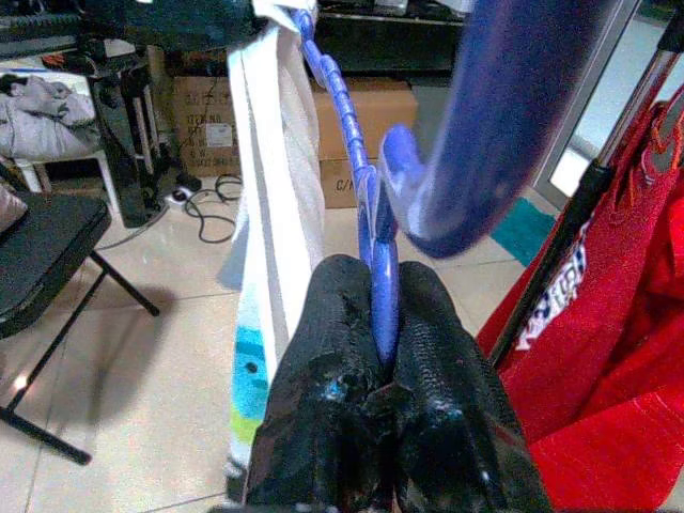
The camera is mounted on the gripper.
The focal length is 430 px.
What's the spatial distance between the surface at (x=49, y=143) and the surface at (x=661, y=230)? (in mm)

1571

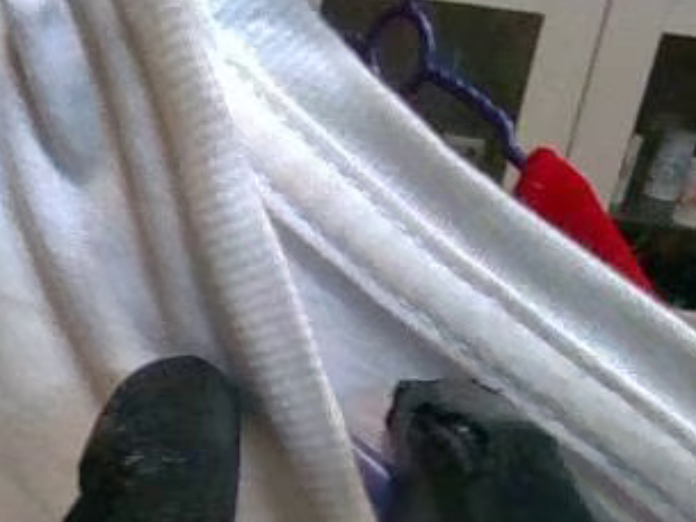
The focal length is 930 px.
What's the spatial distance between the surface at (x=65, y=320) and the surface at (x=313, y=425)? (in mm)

36

